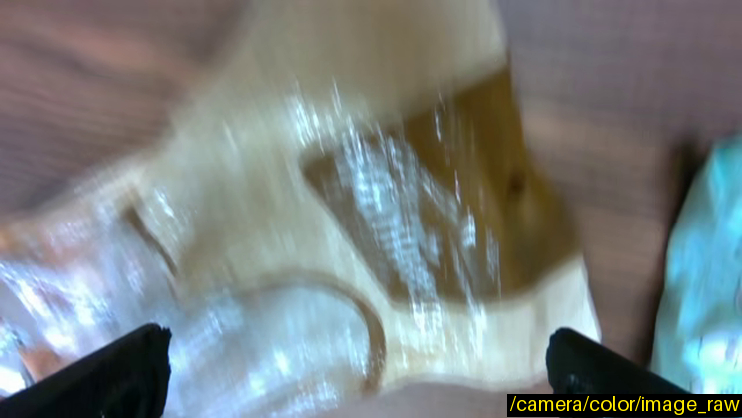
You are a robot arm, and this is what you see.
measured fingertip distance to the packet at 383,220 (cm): 5
